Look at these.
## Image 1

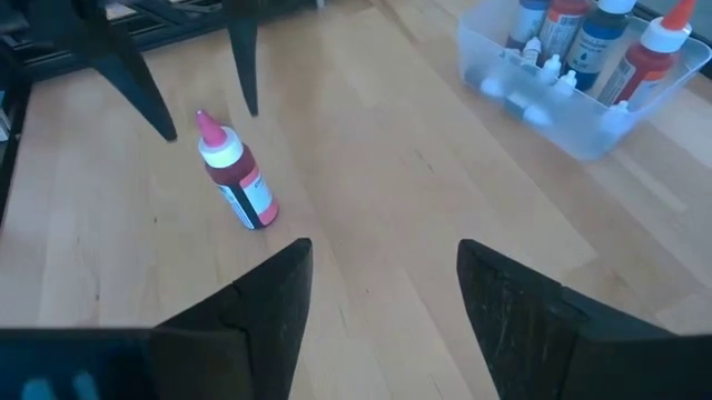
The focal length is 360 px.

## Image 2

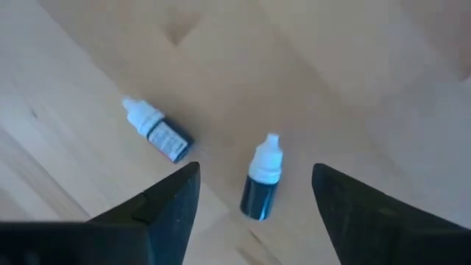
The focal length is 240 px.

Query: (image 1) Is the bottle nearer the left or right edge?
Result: left
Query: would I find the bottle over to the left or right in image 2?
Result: left
